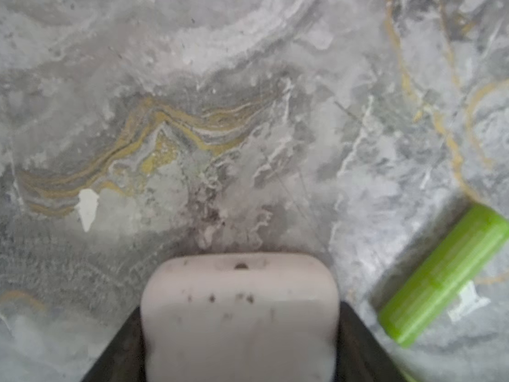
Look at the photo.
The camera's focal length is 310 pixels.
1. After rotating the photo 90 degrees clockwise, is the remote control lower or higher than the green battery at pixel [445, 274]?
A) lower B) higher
B)
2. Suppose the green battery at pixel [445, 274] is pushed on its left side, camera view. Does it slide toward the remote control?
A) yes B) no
B)
